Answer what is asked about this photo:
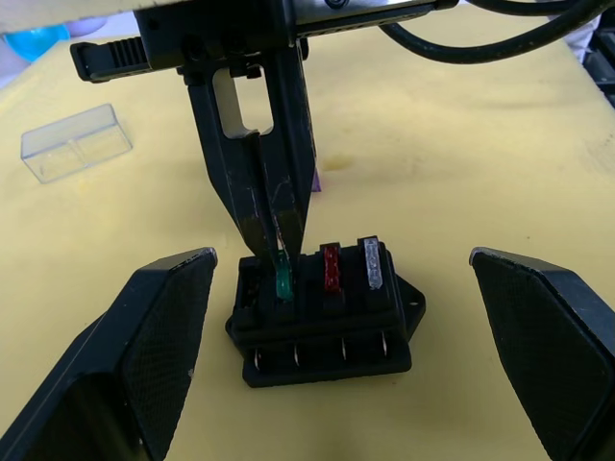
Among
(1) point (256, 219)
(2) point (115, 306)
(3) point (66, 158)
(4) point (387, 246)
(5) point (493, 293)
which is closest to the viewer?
(2) point (115, 306)

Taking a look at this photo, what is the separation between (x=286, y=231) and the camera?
0.13 m

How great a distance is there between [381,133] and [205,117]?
0.493 ft

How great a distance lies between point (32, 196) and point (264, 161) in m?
0.23

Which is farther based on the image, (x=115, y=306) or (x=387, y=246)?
(x=387, y=246)

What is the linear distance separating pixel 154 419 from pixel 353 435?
0.09m

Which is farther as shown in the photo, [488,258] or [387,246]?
[387,246]

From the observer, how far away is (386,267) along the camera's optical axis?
141mm

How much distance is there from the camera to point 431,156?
0.720 feet

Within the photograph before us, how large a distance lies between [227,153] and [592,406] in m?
0.10

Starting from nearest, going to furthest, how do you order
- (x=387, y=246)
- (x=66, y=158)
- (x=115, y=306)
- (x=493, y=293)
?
(x=115, y=306), (x=493, y=293), (x=387, y=246), (x=66, y=158)

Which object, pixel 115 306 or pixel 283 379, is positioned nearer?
pixel 115 306

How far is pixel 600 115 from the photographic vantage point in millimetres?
223

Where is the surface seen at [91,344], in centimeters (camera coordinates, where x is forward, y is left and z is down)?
(6.1, 3.5, 1.9)

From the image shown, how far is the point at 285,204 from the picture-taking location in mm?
122

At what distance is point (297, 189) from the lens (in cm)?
12.0

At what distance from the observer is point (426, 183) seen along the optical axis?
0.20 metres

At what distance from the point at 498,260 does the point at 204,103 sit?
0.09 metres

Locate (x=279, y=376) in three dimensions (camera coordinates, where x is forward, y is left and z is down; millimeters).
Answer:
(143, 11, 55)

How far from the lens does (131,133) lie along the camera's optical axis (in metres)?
0.29

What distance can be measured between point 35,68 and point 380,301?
516mm

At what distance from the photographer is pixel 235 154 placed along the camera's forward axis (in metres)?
0.12

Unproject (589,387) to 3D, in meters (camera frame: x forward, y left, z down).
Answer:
(0.061, -0.045, 0.025)
